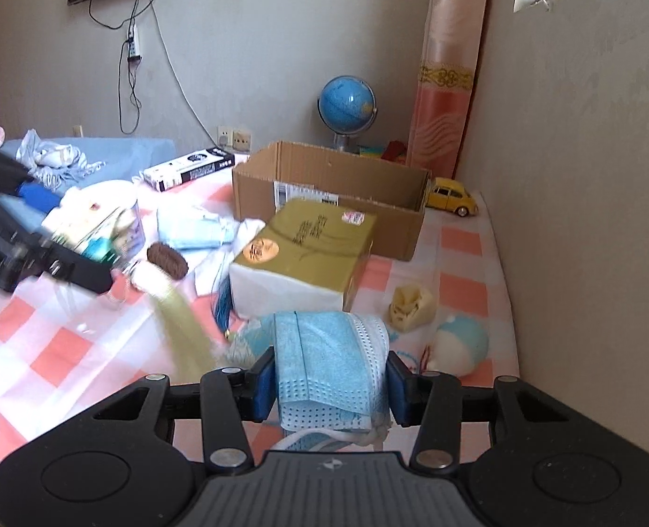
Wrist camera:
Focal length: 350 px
Prompt: Pick the farther one: pixel 256,140 or pixel 470,401.
Response: pixel 256,140

Prompt: Are the camera and pixel 293,345 separated by more than 200 mm? Return a boolean.
Response: false

Prompt: Please report the distance between the lens and pixel 598,183. Answer in mm.
Response: 207 mm

Prompt: Pixel 385,219 is further than pixel 278,227 by how much in mm?
Response: 49 mm

Prompt: How far is pixel 532,335 from where the picture was taken in mm?
Response: 277 mm

